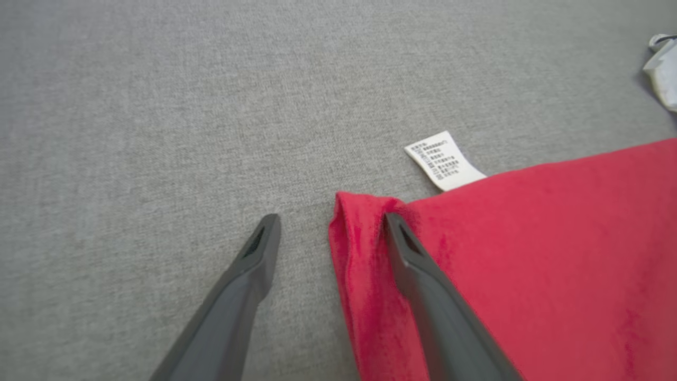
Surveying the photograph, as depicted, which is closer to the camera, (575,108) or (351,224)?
(351,224)

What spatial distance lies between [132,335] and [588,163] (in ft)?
0.714

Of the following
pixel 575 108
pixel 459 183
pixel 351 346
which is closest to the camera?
pixel 351 346

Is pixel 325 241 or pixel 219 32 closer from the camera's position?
pixel 325 241

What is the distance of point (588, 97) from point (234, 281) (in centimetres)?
23.1

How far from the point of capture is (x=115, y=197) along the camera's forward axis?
9.5 centimetres

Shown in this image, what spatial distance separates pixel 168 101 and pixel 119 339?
9.6cm

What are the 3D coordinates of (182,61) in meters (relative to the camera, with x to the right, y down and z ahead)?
(-0.077, -0.069, 0.124)

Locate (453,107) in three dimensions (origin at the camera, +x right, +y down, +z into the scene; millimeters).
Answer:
(61, -50, 137)

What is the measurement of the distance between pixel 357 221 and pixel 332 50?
4.00 inches

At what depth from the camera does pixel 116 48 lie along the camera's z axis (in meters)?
0.123

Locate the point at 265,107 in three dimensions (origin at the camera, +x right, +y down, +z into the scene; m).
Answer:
(-0.034, -0.044, 0.120)

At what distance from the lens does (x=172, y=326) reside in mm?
83

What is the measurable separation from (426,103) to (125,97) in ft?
0.471

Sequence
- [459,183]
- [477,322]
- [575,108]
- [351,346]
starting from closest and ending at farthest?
[477,322] < [351,346] < [459,183] < [575,108]

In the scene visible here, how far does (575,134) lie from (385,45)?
0.121 meters

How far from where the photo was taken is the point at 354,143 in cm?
11.9

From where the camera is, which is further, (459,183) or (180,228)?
(459,183)

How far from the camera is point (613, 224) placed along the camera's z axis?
120 mm

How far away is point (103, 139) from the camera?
10.3cm

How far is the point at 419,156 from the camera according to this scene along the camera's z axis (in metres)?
0.121

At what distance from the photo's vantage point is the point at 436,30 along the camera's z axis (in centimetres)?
16.5

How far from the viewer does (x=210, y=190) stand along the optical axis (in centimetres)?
10.1
